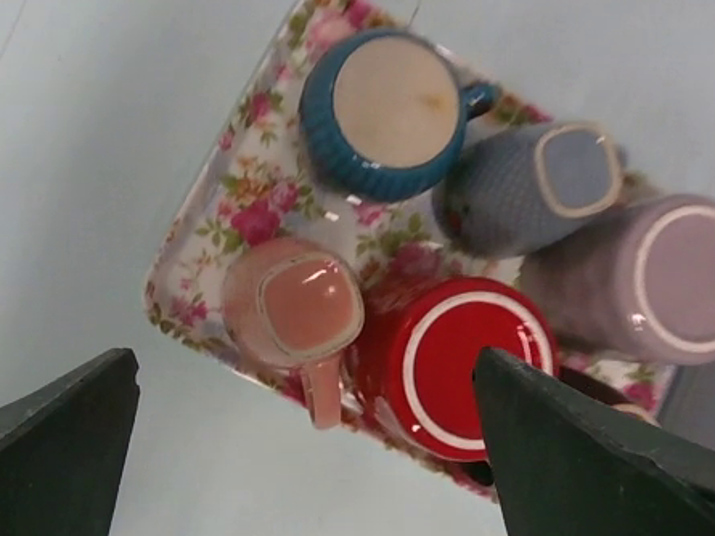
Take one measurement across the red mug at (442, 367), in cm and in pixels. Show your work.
True size: about 7.9 cm
Edge pixels: (406, 440), (486, 280)
Apparent size = sqrt((486 - 406)^2 + (440 - 280)^2) = 179 px
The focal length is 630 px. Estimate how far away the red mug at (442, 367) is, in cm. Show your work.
Distance = focal length * true size / apparent size = 630 * 7.9 / 179 = 27.8 cm
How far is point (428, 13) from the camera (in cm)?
36.9
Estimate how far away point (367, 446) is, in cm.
35.6
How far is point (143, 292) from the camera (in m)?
0.320
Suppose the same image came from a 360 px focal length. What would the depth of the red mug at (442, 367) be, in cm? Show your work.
Distance = focal length * true size / apparent size = 360 * 7.9 / 179 = 15.9 cm
